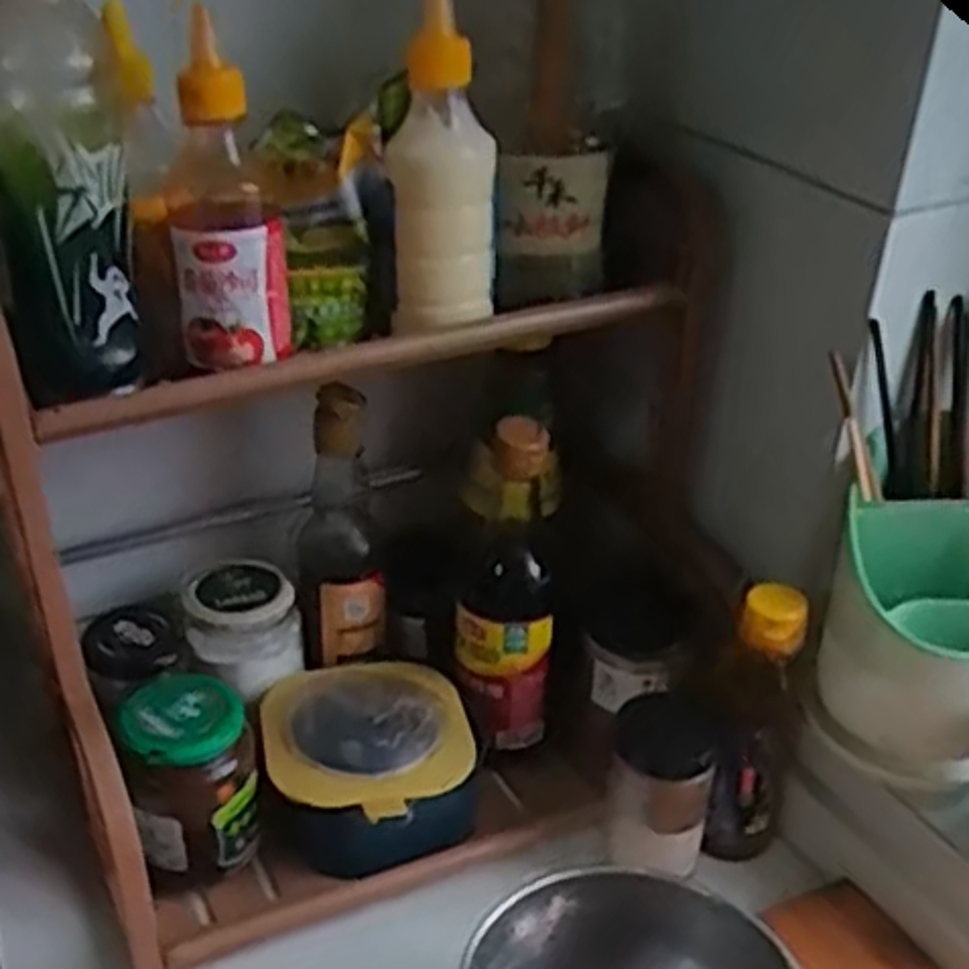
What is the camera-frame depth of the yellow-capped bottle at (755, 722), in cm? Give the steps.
Opposite edges: (768, 583), (726, 862)
Real span across the line of sight ≈ 15.9 cm
Span in the image = √((768 − 726)² + (862 − 583)²) = 282 px
Focal length ≈ 1210 px
Depth = focal length × real span / span in the image = 1210 × 15.9 / 282 = 68.2 cm
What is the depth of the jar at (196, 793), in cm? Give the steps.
Opposite edges: (165, 673), (217, 879)
Real span across the line of sight ≈ 11.5 cm
Span in the image = √((217 − 165)² + (879 − 673)²) = 212 px
Depth = focal length × real span / span in the image = 1210 × 11.5 / 212 = 65.6 cm
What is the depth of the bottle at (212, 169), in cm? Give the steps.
Opposite edges: (196, 3), (240, 369)
Real span across the line of sight ≈ 18.6 cm
Span in the image = √((240 − 196)² + (369 − 3)²) = 369 px
Depth = focal length × real span / span in the image = 1210 × 18.6 / 369 = 61.0 cm
